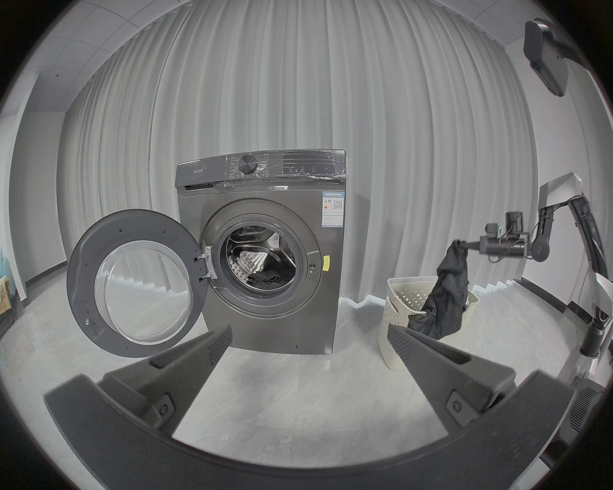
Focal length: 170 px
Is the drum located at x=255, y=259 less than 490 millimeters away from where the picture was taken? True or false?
False
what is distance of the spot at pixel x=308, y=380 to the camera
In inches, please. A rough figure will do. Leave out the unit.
22
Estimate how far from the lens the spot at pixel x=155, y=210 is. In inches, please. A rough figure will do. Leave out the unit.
36
